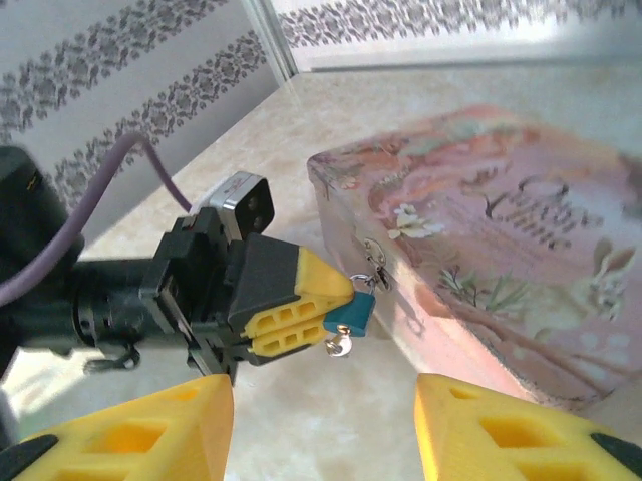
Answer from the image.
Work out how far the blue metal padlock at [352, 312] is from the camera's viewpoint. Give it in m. 0.221 metres
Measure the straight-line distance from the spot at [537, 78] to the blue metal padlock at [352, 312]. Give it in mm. 454 millimetres
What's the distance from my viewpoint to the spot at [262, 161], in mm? 608 millimetres
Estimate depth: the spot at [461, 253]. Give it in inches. 8.2 inches
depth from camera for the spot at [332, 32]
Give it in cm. 74.7 centimetres
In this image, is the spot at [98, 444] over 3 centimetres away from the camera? yep
